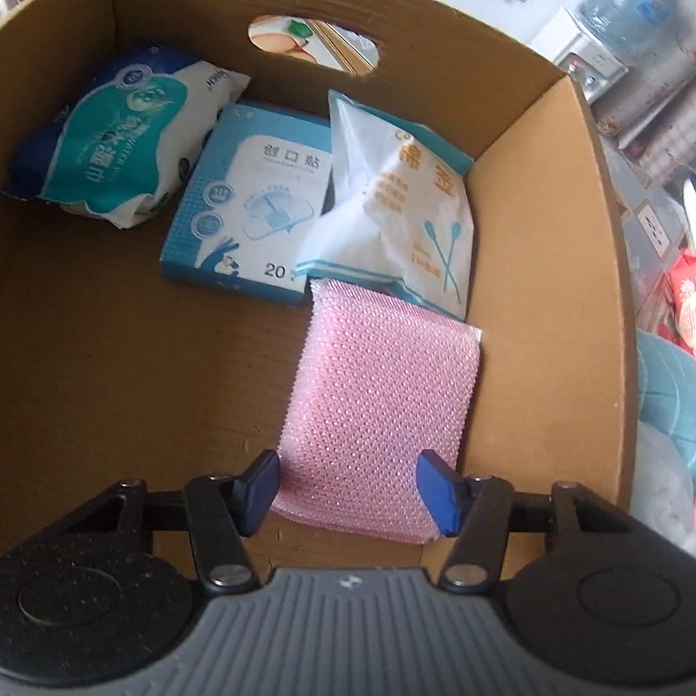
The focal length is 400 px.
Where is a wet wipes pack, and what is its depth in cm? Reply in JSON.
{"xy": [126, 140], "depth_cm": 14.1}
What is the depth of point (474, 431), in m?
0.185
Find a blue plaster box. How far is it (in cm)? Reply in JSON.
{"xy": [249, 225], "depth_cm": 17.1}
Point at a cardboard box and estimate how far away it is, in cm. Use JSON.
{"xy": [608, 300], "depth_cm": 12.5}
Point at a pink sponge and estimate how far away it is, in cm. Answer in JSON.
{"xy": [383, 413], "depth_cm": 16.5}
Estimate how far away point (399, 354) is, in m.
0.170
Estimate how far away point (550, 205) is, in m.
0.165
